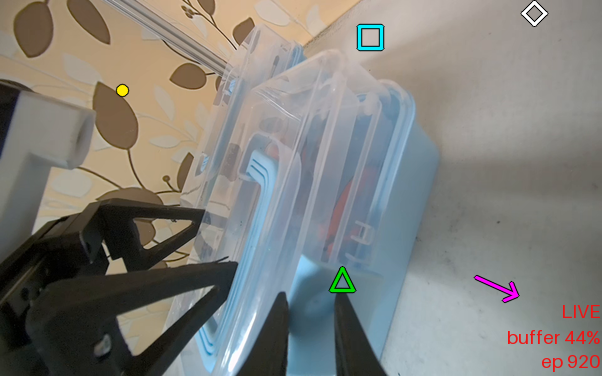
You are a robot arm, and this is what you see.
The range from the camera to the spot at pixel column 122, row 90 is fifty-three centimetres.
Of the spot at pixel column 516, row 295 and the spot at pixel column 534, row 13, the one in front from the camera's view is the spot at pixel column 516, row 295.
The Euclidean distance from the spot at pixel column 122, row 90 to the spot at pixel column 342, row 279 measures seventy centimetres.
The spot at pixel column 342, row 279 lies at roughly ten centimetres from the camera.
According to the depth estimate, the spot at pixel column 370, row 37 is twenty-eight centimetres from the camera.
